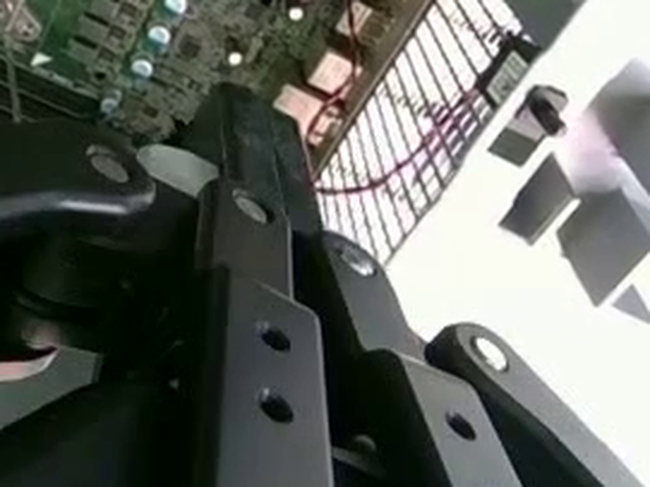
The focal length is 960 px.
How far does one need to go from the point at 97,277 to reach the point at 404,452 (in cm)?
3.9

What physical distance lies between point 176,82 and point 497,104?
0.574ft

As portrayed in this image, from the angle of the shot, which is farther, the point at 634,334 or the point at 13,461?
the point at 634,334

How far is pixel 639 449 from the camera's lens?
530mm

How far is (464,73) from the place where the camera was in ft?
0.869

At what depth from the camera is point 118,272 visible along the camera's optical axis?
107mm

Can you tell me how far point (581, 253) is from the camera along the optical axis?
437mm

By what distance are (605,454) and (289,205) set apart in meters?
0.050

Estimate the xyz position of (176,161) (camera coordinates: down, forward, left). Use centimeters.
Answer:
(-1.1, 13.2, 2.1)

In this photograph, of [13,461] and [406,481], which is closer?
[13,461]

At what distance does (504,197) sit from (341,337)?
126mm

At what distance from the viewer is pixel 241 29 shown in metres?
0.355

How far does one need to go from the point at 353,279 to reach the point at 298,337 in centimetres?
2.6

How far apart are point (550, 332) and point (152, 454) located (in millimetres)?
419

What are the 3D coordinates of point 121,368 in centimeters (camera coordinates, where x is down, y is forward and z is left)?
(1.4, 10.7, 2.3)

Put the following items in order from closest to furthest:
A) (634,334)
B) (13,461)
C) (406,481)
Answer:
(13,461) < (406,481) < (634,334)

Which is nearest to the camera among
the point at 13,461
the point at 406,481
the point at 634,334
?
the point at 13,461

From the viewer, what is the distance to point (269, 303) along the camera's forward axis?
0.322 feet

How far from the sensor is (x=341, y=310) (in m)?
0.114

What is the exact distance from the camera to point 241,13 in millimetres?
351

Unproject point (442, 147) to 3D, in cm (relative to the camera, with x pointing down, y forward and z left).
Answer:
(-2.4, 24.5, -2.9)

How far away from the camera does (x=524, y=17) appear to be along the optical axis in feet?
0.830
